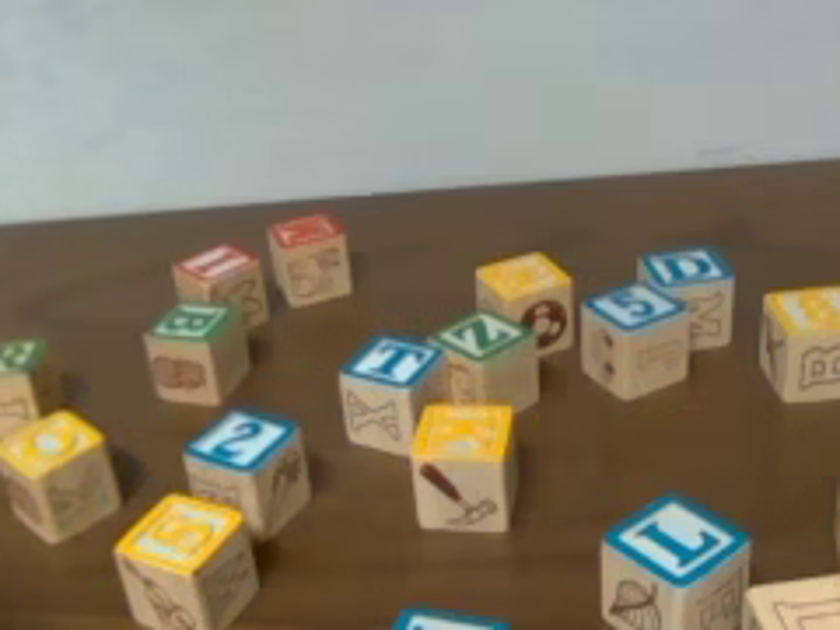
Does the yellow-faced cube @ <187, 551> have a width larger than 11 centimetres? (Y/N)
N.
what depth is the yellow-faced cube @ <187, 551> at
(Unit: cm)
Approx. 33.6 centimetres.
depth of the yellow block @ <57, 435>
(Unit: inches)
Approx. 15.6 inches.
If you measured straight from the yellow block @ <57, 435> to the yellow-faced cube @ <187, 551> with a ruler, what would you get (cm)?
Approx. 8.6 centimetres.
